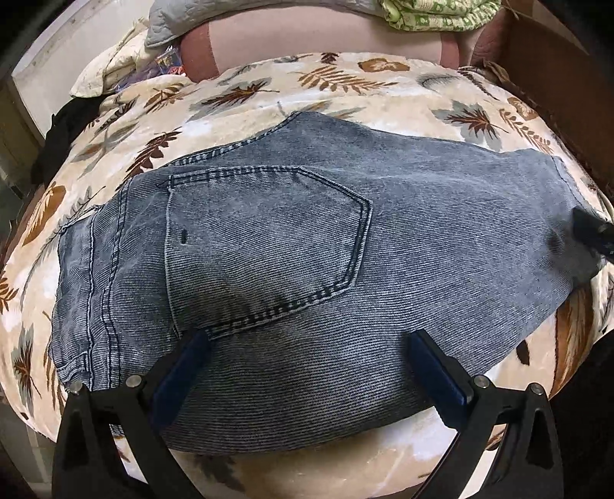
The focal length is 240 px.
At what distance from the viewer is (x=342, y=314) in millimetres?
113

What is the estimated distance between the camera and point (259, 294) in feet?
0.38

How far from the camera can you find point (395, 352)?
10.2 centimetres

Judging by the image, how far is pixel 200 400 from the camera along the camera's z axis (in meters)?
0.09

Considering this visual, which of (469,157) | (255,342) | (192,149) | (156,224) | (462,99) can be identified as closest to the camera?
(255,342)

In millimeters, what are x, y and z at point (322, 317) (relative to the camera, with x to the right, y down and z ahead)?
(8, 26, 112)

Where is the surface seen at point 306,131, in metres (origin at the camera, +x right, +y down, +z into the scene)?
(0.000, -0.122, 0.192)

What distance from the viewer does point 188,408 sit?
0.279 ft

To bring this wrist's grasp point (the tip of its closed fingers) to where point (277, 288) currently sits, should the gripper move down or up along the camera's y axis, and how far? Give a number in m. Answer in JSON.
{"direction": "up", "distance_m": 0.022}

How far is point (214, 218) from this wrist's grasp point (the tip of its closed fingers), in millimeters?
85

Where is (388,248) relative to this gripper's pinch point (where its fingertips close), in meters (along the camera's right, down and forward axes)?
(0.048, -0.044, 0.001)

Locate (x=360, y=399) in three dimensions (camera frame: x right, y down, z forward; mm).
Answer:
(24, 61, 91)

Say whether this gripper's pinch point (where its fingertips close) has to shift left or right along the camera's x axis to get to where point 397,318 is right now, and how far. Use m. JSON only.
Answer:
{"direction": "right", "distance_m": 0.047}

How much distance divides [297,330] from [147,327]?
8.2 cm

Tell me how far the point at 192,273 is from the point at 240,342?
0.04 metres

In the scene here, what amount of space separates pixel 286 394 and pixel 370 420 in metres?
0.04

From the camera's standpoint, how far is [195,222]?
0.13 m

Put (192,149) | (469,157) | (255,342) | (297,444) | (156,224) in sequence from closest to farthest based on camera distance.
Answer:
1. (297,444)
2. (255,342)
3. (156,224)
4. (469,157)
5. (192,149)

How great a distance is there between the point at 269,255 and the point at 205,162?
4.40 inches

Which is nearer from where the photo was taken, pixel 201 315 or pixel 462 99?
pixel 201 315

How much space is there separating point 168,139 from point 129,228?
0.642 feet

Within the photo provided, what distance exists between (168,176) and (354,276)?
15.4cm

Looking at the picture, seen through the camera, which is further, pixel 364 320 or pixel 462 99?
pixel 462 99

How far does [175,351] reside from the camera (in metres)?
0.08

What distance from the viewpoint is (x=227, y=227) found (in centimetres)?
13.4

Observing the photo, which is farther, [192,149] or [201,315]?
[192,149]

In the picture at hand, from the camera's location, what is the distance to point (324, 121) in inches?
7.69
